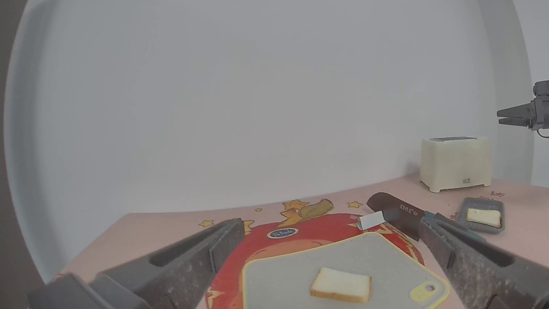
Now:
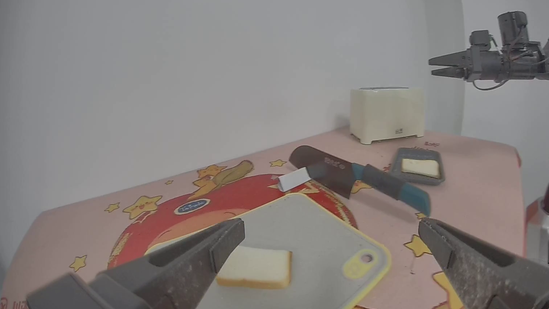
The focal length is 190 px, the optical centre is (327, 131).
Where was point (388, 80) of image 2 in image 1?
[456, 127]
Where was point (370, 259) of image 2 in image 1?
[432, 289]
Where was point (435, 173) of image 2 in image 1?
[497, 222]
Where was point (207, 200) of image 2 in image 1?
[295, 229]
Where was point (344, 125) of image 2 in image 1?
[414, 172]
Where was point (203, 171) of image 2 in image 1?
[288, 204]
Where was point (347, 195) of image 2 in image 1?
[417, 238]
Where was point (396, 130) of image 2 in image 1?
[463, 180]
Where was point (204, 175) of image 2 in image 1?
[290, 208]
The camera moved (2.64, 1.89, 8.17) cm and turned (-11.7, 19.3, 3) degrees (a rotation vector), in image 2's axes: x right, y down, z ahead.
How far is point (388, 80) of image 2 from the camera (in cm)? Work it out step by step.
Match in image 1: (456, 127)
Lens distortion: too large to triangulate
Depth ≈ 95.2 cm
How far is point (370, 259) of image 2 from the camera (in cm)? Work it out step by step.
Match in image 1: (432, 289)
Lens distortion: too large to triangulate
Depth ≈ 18.1 cm
